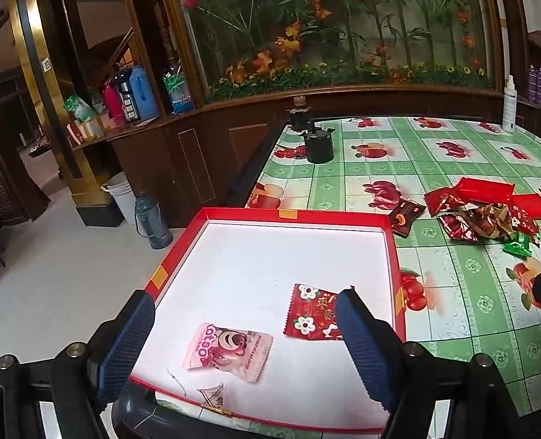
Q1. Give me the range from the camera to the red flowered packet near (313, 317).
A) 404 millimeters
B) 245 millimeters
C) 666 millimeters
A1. B

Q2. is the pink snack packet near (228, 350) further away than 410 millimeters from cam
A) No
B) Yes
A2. A

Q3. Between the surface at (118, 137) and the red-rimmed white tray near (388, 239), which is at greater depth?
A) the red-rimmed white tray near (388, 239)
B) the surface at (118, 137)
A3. B

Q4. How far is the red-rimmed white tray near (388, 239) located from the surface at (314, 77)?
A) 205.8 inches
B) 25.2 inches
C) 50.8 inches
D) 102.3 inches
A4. C

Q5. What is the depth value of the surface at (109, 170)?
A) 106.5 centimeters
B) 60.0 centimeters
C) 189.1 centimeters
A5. C

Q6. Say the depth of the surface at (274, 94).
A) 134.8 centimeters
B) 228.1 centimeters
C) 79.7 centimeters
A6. A

